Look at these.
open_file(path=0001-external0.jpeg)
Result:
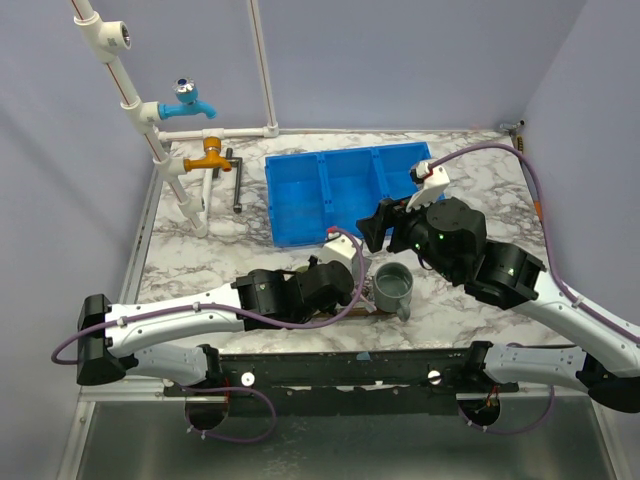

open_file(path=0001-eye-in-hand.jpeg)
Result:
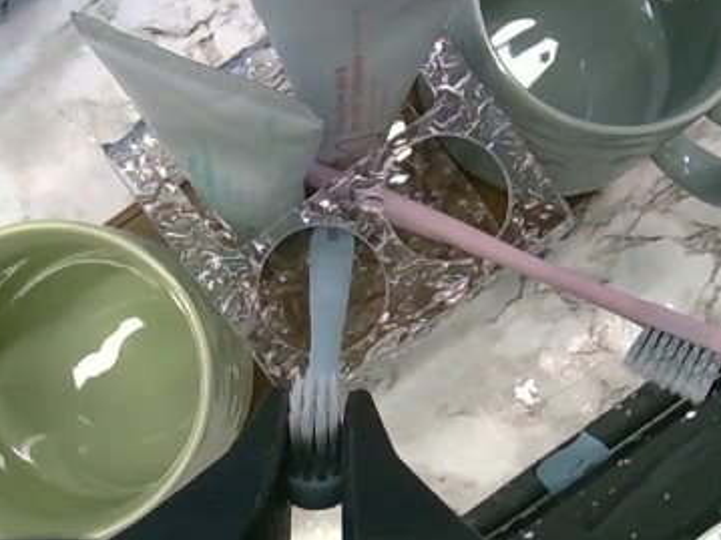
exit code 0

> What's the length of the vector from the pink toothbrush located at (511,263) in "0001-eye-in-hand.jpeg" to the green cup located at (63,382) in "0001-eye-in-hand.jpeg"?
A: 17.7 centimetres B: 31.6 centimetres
A: 17.7 centimetres
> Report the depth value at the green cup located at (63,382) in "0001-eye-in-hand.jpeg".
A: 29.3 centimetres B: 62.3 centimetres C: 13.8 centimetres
A: 29.3 centimetres
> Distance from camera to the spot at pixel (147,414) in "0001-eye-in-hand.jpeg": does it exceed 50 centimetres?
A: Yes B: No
B: No
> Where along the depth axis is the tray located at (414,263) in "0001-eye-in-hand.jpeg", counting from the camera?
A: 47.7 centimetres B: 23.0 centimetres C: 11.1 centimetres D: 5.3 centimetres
B: 23.0 centimetres
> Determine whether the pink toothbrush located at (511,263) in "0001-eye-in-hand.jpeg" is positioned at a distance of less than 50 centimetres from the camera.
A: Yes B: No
A: Yes
